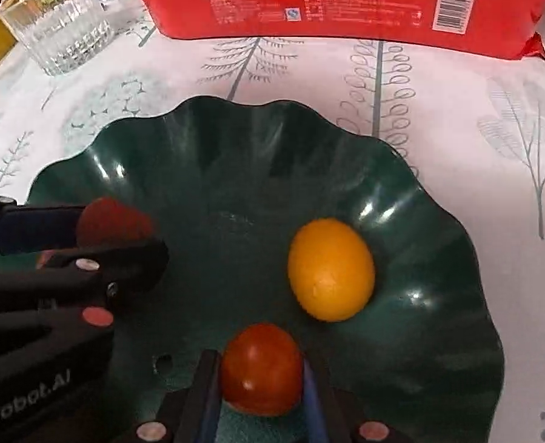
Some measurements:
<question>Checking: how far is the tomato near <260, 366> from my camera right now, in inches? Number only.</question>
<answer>4.1</answer>
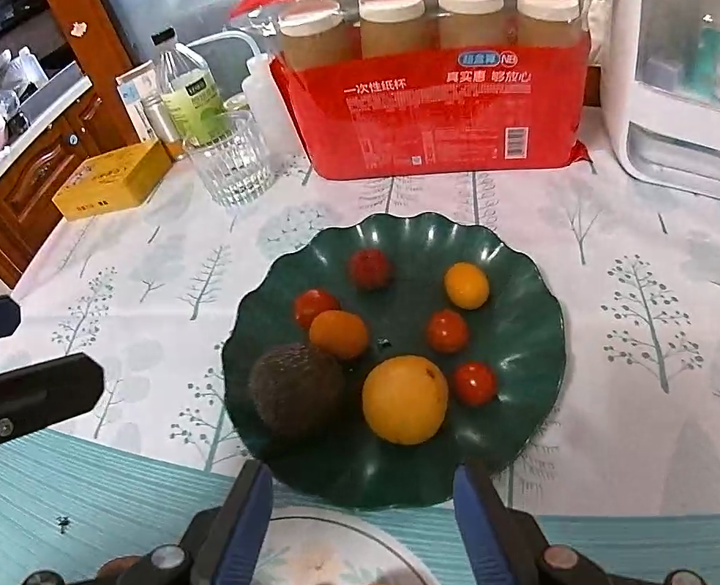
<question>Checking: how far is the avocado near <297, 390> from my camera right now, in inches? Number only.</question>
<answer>10.1</answer>
